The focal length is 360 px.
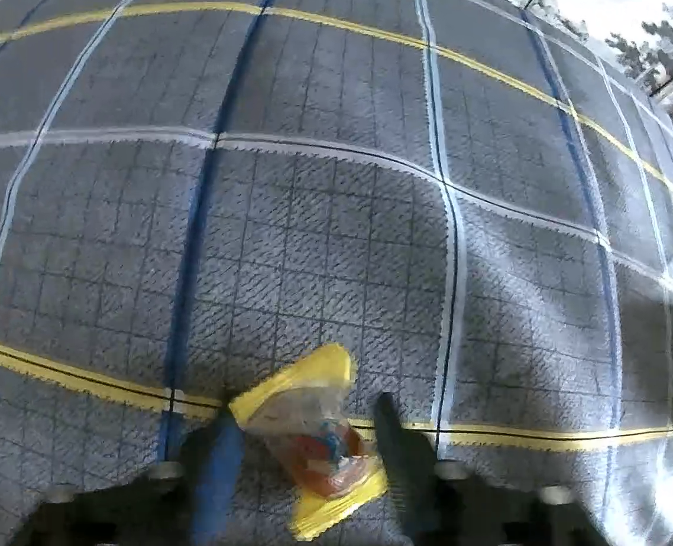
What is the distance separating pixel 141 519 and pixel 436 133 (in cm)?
19.2

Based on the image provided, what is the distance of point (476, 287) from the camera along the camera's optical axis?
13.8cm

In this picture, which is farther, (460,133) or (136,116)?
(460,133)

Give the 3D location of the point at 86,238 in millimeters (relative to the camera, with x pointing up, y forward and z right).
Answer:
(17, 124, -102)

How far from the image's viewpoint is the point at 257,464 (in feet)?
0.374

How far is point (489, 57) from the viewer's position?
20.4cm

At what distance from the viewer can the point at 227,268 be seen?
131 millimetres

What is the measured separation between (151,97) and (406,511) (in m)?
0.194

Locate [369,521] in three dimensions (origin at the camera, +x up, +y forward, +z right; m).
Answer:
(-0.094, 0.115, 0.014)

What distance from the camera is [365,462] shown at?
4.10 inches

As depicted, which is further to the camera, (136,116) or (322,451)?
(136,116)

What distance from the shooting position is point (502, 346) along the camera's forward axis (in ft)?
0.440

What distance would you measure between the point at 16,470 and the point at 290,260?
15.0cm

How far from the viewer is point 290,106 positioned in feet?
0.512

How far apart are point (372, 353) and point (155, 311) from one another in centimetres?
8.3

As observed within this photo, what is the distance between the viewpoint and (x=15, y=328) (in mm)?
107

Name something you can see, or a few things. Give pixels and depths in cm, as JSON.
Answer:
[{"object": "plaid tablecloth", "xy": [311, 233], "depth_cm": 13.9}]
